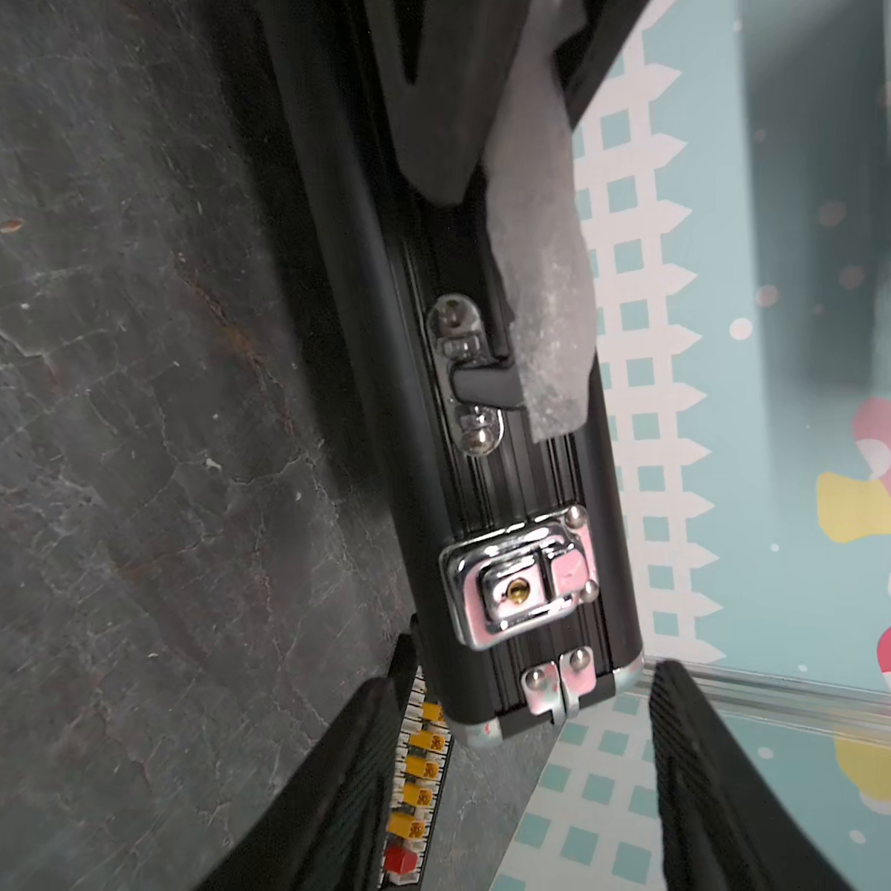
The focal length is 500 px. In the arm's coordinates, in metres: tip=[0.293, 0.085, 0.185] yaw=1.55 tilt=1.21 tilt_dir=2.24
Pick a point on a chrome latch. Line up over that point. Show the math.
Chrome latch: pixel (519, 591)
Going straight down, the gripper lands at: (59, 626)
Gap right in the image: about 0.024 m
Gap up in the image: about 0.018 m
Image right, in the arm's axes = (cos(yaw), sin(yaw)) = (cos(1.55), sin(1.55)) = (0.021, 1.000)
Image up, in the arm's axes = (-sin(yaw), cos(yaw)) = (-1.000, 0.021)
Move = gap right * image right + gap up * image up = 0.024 * (0.021, 1.000) + 0.018 * (-1.000, 0.021) = (-0.017, 0.024) m
New position = tip + move = (0.293, 0.085) + (-0.017, 0.024) = (0.276, 0.109) m
Length of the move = sqrt((-0.017)^2 + 0.024^2) = 0.029 m
Already lined up (within 0.02 m)? 0.029 >= 0.02, so no
